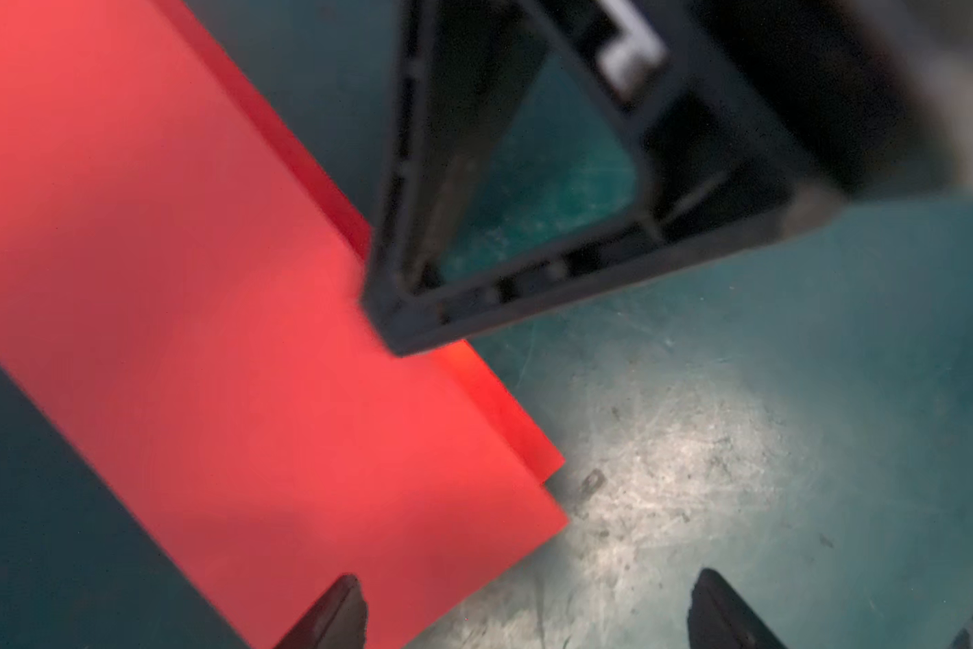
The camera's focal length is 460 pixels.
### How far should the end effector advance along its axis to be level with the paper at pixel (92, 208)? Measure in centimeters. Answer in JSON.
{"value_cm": 6.8}

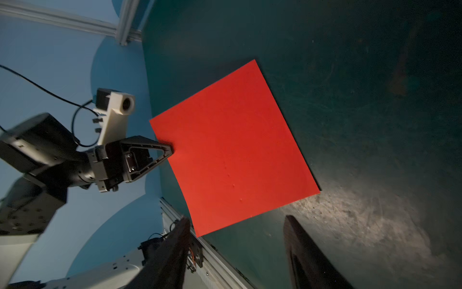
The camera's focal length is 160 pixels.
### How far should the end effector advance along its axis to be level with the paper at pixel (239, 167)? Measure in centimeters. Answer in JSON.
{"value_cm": 13.8}

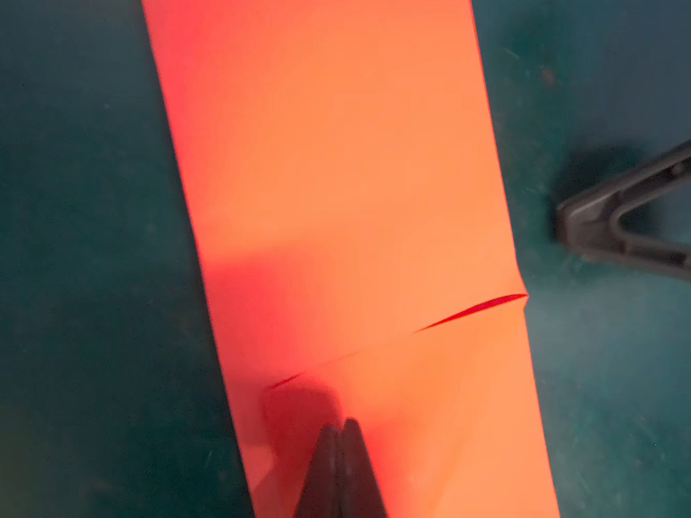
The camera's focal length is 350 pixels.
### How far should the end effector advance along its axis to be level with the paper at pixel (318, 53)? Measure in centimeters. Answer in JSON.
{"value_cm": 4.6}

